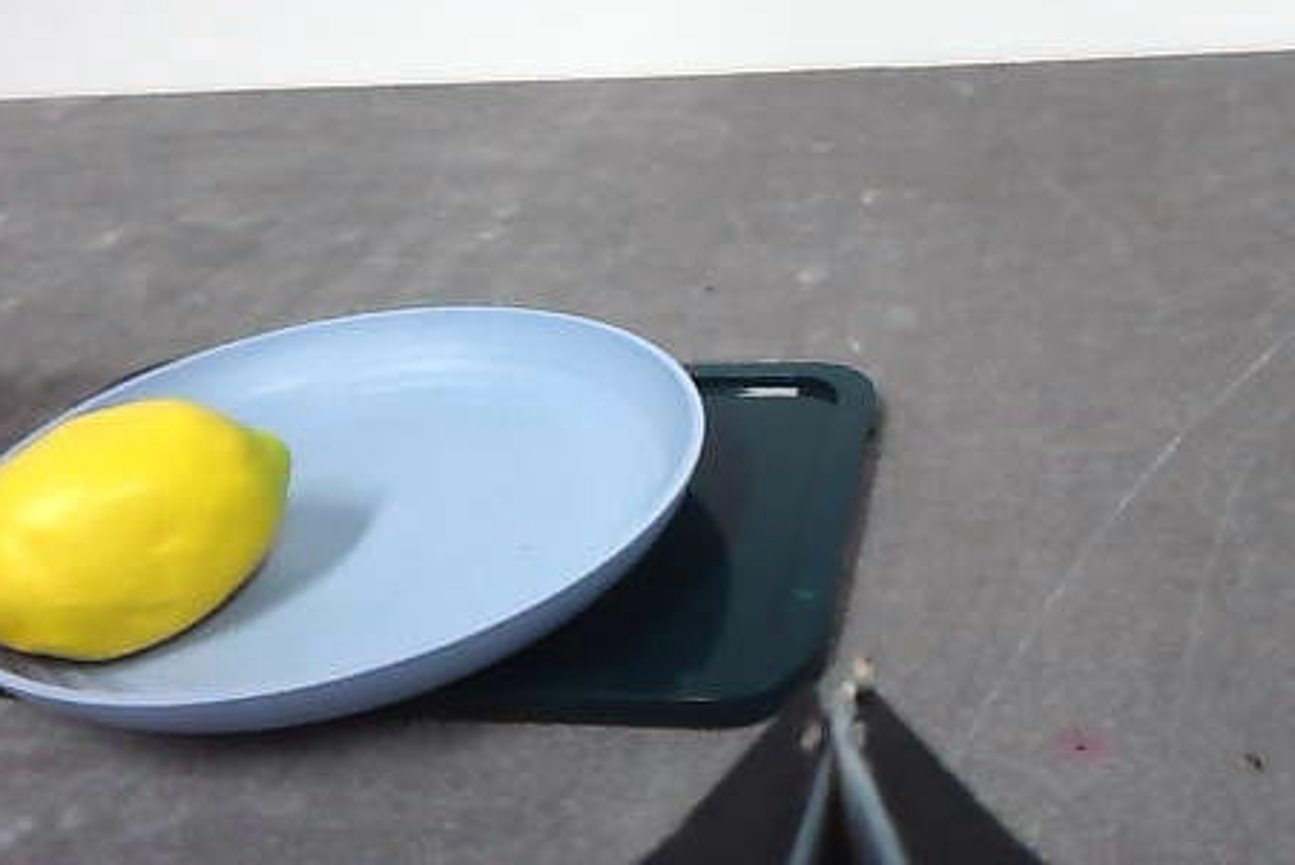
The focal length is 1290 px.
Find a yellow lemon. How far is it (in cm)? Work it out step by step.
Position in the image: (113, 524)
Edges: (56, 428), (188, 626)
Size in the image = √((188 - 56)² + (626 - 428)²) = 238 px
Actual size ≈ 5.7 cm
Depth = focal length × actual size / size in the image = 1290 × 5.7 / 238 = 30.9 cm
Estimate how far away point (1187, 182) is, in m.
0.561
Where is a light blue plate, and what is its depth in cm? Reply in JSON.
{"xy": [495, 478], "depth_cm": 38.3}
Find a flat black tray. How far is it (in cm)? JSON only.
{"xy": [756, 533], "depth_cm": 35.8}
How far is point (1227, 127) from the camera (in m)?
0.612
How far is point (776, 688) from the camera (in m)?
0.303
